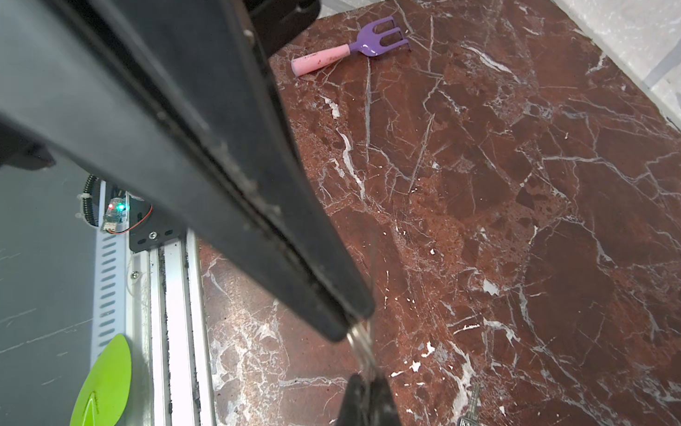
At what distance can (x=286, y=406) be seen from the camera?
34.4 centimetres

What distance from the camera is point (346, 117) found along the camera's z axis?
50.2 cm

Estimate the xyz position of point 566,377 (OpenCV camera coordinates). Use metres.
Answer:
(0.243, 0.165, 0.320)

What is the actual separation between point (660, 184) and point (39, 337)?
0.814m

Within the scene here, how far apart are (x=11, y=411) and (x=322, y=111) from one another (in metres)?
0.507

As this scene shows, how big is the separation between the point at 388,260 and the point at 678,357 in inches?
12.86

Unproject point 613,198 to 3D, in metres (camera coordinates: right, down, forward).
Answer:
(0.368, -0.018, 0.393)

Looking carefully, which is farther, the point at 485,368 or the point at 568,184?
the point at 568,184

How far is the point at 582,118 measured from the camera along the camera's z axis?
1.479ft

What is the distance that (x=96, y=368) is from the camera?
375 millimetres

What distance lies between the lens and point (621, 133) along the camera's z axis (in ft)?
1.421

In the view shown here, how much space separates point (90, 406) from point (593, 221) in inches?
24.06

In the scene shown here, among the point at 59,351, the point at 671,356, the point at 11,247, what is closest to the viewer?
the point at 671,356

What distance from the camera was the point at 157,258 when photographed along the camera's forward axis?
1.432 feet

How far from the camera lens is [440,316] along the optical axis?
0.361 m

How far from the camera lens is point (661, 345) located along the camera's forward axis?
31.9cm

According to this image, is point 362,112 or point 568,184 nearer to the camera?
point 568,184

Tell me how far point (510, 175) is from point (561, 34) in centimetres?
31.1

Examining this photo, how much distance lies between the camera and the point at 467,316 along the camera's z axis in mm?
357

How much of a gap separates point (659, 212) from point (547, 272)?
0.587 feet

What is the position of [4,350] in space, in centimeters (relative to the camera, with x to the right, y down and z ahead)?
(-39.6, 15.2, 40.6)

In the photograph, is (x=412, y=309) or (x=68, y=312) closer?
(x=412, y=309)

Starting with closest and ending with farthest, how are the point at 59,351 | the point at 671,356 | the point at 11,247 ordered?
the point at 671,356
the point at 59,351
the point at 11,247
